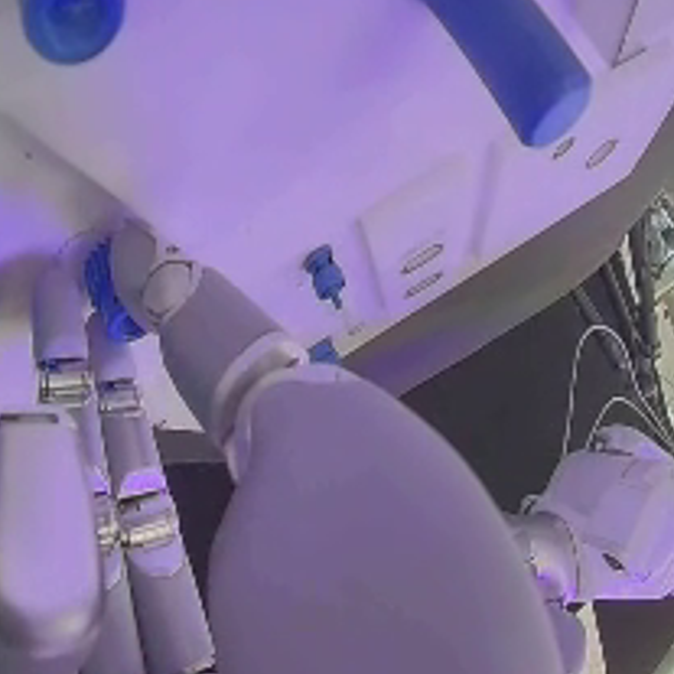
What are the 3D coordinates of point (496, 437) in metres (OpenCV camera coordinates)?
(0.298, 0.139, 0.792)

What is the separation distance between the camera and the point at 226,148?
98 millimetres

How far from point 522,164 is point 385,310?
12.8cm

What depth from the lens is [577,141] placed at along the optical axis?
0.211 meters

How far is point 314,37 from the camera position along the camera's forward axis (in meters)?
0.084

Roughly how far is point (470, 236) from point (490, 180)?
0.048 m

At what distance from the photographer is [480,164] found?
195 millimetres

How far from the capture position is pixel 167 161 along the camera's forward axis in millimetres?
91

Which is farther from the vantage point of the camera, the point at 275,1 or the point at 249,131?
the point at 249,131

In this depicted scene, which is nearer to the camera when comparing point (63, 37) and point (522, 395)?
point (63, 37)

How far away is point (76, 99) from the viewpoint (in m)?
0.065

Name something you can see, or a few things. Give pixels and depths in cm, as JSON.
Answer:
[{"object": "blue cylinder", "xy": [499, 30], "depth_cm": 7.3}]

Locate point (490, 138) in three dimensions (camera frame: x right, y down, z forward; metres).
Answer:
(0.067, -0.068, 0.182)

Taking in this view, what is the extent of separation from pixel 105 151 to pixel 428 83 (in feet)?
0.266

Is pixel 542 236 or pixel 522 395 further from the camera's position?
pixel 522 395

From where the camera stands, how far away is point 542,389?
78.5 cm

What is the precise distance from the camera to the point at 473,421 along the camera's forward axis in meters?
0.799

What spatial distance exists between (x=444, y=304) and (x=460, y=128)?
219 millimetres
